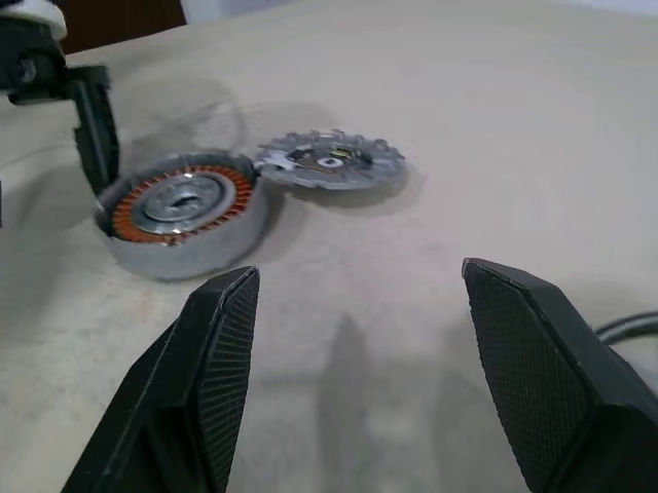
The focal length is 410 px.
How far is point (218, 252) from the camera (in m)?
0.189
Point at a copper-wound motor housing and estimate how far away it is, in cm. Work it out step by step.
Location: (177, 220)
Edges: (112, 253), (260, 179)
Size in pixels = √((260 − 112)² + (253 − 179)²) = 165 px
Actual size ≈ 8.3 cm
Depth = focal length × actual size / size in pixels = 410 × 8.3 / 165 = 20.6 cm
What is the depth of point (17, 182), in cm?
28.3
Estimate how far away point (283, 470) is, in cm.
12.8
